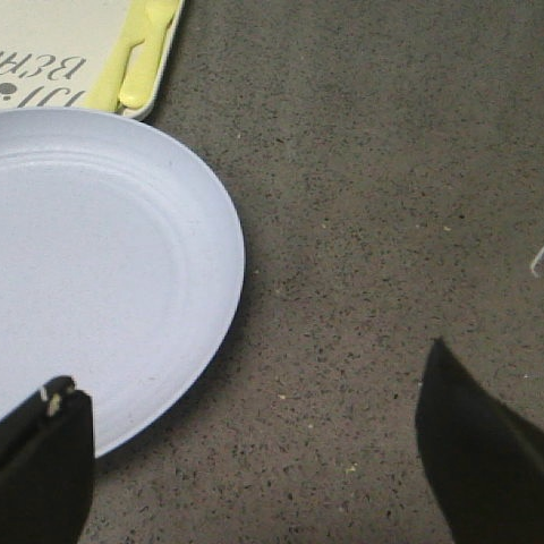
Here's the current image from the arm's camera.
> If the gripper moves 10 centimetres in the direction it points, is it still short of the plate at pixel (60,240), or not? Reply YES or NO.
YES
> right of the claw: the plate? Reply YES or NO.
NO
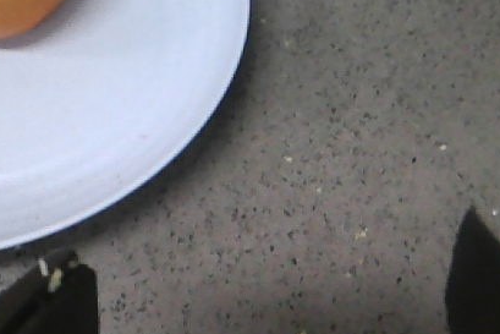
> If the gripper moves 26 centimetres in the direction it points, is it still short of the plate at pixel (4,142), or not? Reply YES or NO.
NO
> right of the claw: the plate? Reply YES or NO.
NO
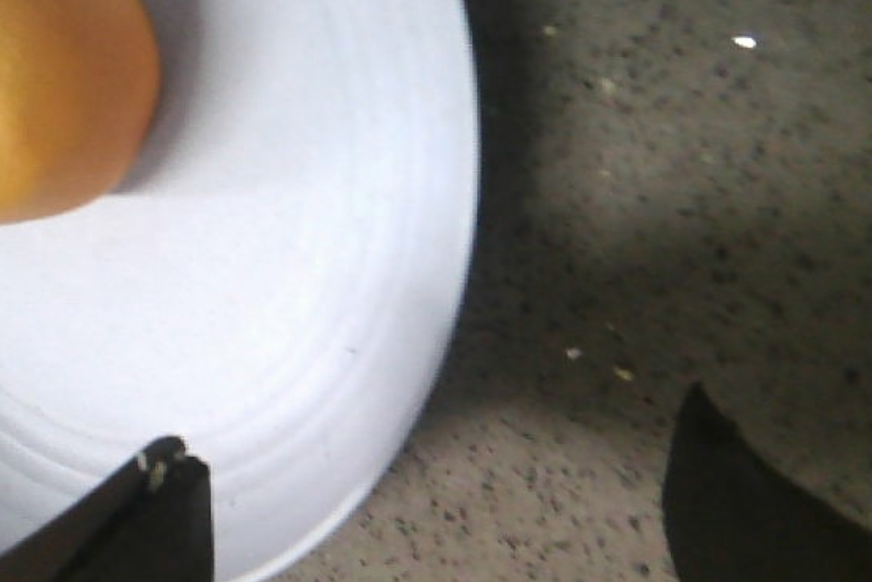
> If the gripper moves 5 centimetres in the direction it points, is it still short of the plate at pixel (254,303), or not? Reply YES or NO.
YES
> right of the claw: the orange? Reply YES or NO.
NO
